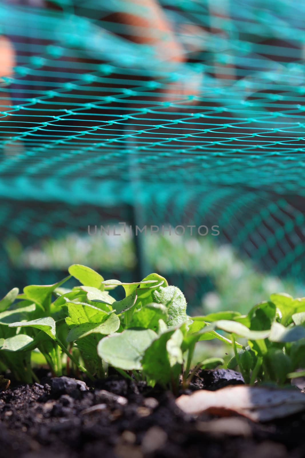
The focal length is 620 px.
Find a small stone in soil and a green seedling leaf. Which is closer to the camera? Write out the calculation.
Small stone in soil: pixel (220, 378), depth ≈ 28.4 cm
Green seedling leaf: pixel (239, 329), depth ≈ 23.9 cm
Compare the depths: 23.9 < 28.4
Answer: green seedling leaf
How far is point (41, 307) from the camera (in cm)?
31.8
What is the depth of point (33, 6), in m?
0.399
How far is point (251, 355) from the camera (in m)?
0.274
